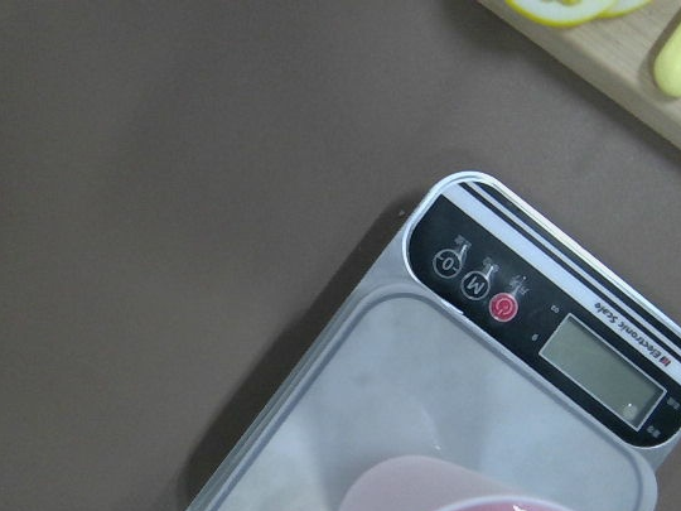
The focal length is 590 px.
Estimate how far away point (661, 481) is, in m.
0.27
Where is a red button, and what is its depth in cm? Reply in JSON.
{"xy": [506, 308], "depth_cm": 23.8}
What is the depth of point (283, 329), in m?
0.26
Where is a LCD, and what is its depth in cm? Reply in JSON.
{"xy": [602, 370], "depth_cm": 24.2}
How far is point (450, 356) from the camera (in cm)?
22.5
